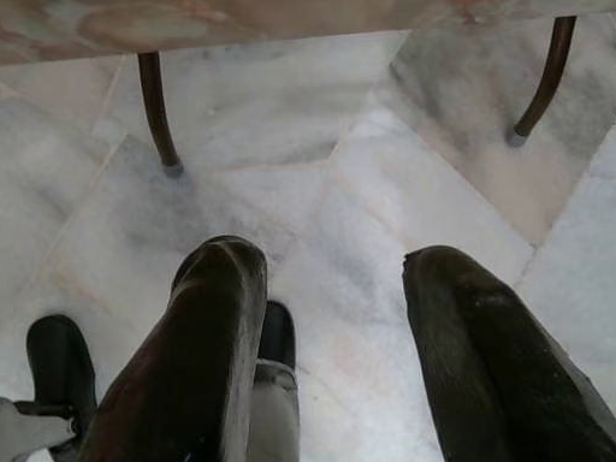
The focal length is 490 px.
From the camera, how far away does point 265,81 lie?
65.0 centimetres

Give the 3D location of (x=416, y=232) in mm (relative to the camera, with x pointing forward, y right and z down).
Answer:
(655, 148, 2)

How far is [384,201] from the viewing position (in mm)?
655

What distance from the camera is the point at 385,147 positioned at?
65.5 centimetres

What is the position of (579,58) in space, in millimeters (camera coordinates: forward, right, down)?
(661, 380, -243)

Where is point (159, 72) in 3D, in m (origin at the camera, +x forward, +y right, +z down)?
(0.528, -0.164, -0.174)

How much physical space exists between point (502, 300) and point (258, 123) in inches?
23.94

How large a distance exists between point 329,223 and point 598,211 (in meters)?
0.382

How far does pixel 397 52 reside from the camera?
2.147ft

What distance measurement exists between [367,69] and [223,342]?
641 mm

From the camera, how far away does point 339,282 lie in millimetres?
649

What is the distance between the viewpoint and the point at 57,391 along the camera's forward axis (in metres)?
0.567

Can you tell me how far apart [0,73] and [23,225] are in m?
0.205

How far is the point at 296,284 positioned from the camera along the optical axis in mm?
648

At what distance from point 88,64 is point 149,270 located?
28.8 cm

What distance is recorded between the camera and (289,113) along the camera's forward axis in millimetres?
652

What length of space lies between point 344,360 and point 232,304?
59.9cm

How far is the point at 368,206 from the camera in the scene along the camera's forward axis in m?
0.653
